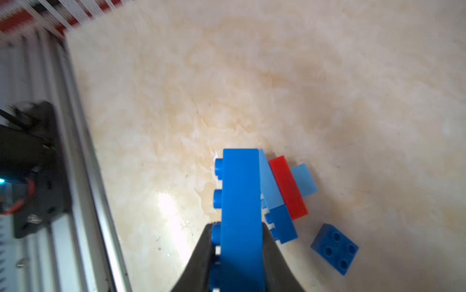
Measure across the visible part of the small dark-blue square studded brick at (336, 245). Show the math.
Real size ≈ 3.1 cm
Endpoints: (325, 259), (345, 236)
Size in pixels = √((345 − 325)² + (259 − 236)²) = 30 px
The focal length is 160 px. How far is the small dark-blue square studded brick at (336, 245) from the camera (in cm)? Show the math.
Distance from the camera = focal length × real size / size in pixels = 160 × 3.1 / 30 = 16.5 cm
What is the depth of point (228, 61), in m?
0.296
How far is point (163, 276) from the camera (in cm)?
19.4
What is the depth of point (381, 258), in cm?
18.0
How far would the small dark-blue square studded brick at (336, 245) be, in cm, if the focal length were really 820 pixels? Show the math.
Distance from the camera = focal length × real size / size in pixels = 820 × 3.1 / 30 = 84.7 cm
